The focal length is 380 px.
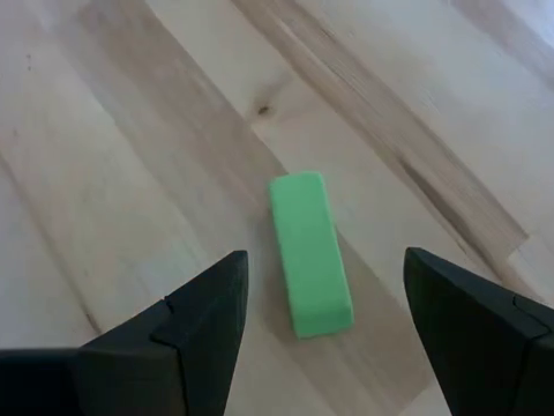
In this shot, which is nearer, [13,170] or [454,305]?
[454,305]

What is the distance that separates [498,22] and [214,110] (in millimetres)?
135

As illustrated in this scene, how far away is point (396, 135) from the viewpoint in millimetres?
156

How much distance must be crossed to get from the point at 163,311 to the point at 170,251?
82 mm

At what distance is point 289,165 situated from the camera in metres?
0.156

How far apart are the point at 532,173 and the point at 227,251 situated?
0.128m

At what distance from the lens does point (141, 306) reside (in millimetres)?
146

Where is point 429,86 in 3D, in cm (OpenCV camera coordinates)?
(6.7, -5.3, 16.0)

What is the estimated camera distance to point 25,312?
0.488 ft

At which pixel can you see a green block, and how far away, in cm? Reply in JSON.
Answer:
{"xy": [309, 254], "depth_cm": 14.0}

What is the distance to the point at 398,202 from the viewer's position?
0.149 metres

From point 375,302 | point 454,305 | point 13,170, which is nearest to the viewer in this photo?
point 454,305

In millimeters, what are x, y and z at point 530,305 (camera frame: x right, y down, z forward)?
(49, 19, 70)

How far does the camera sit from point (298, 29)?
17.0 centimetres

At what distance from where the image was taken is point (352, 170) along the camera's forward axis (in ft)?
0.504

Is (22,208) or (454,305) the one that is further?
(22,208)

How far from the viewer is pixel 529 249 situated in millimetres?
142
